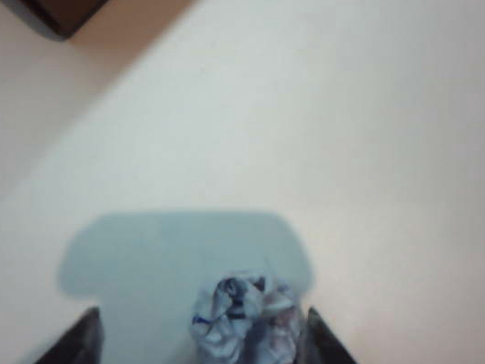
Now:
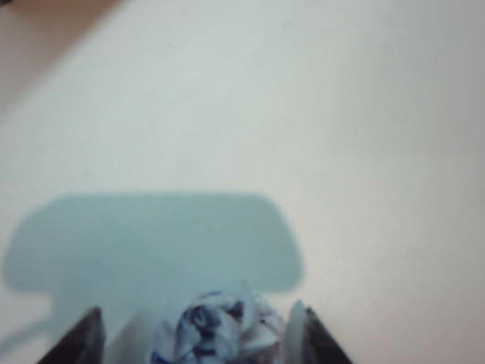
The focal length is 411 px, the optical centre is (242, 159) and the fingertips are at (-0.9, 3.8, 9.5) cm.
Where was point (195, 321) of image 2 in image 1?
[227, 290]
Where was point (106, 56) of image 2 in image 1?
[150, 82]
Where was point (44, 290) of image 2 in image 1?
[93, 294]
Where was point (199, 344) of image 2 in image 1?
[231, 308]
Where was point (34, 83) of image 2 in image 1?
[90, 105]
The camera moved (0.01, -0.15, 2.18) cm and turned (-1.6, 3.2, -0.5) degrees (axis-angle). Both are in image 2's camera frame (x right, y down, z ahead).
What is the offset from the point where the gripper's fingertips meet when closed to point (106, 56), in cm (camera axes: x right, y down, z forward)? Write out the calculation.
In image 1: (150, 82)
Lens distortion: small
Corrected for the turn = (150, 82) rotated by (1.6, -3.2, 0.5) degrees = (126, 68)
Shift in x = 126 − 106 = 20 px
Pixels from centre = 126 − 242 = -116 px
Depth = (focal length × move right − pixels from centre × move ahead) / shift = (411 × 0.01 − (-116) × 2.18) / 20 = (4.11 − (-252.88)) / 20 = 256.99 / 20 = 12.8 cm
Right of the camera = (x − centre x) × depth / focal length = (106 − 242) × 12.8 / 411 = -4.2 cm
Down from the camera = (y − centre y) × depth / focal length = (56 − 159) × 12.8 / 411 = -3.2 cm
Offset = (right, down, depth) − fingertips = (-4.2, -3.2, 12.8) − (-0.9, 3.8, 9.5) = (-3.3, -7.0, 3.3) cm
Between the fingers? no
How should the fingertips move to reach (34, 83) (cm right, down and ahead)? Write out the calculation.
In image 1: (90, 105)
Lens distortion: small
Corrected for the turn = (90, 105) rotated by (1.6, -3.2, 0.5) degrees = (63, 90)
Shift in x = 63 − 34 = 29 px
Pixels from centre = 63 − 242 = -179 px
Depth = (focal length × move right − pixels from centre × move ahead) / shift = (411 × 0.01 − (-179) × 2.18) / 29 = (4.11 − (-390.22)) / 29 = 394.33 / 29 = 13.6 cm
Right of the camera = (x − centre x) × depth / focal length = (34 − 242) × 13.6 / 411 = -6.9 cm
Down from the camera = (y − centre y) × depth / focal length = (83 − 159) × 13.6 / 411 = -2.5 cm
Offset = (right, down, depth) − fingertips = (-6.9, -2.5, 13.6) − (-0.9, 3.8, 9.5) = (-6.0, -6.3, 4.1) cm
Between the fingers? no
